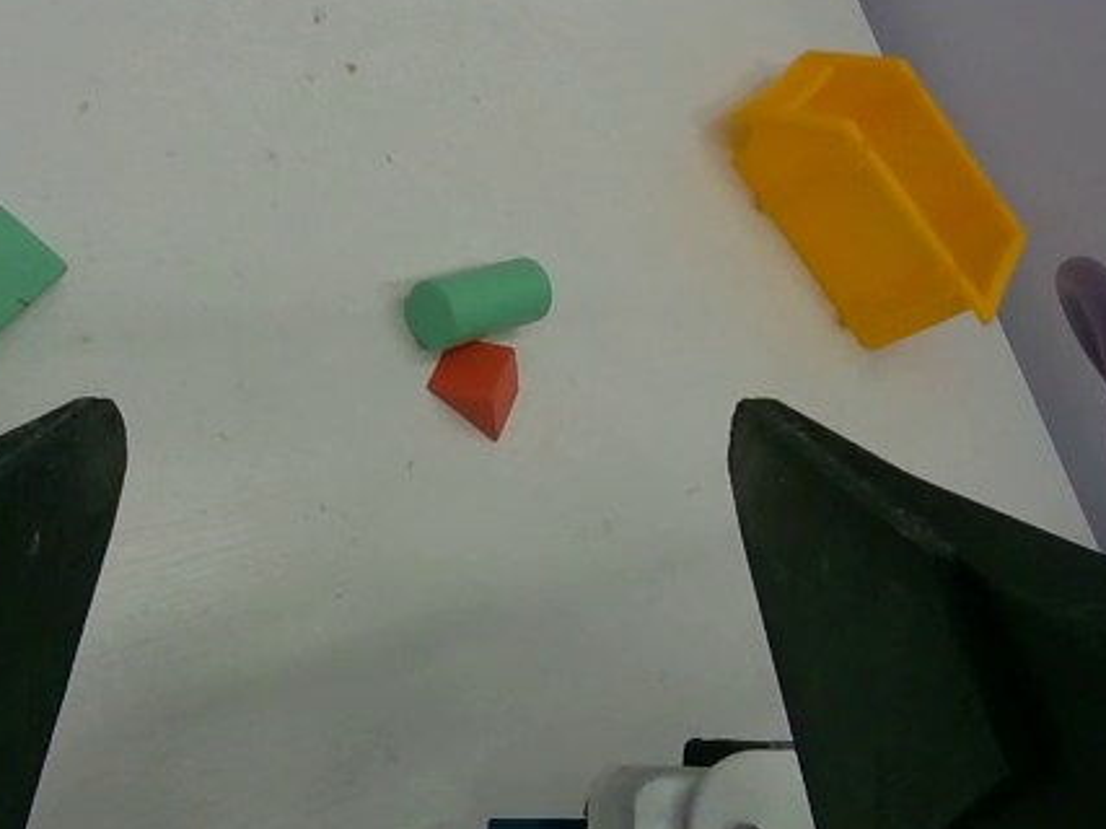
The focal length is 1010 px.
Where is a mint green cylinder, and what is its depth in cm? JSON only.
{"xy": [464, 306], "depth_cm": 40.6}
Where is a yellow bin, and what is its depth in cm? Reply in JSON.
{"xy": [850, 154], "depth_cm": 57.7}
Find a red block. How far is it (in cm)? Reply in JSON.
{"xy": [475, 379], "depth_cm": 41.6}
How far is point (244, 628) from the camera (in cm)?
33.2
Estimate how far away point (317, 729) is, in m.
0.336
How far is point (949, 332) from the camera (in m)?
0.712
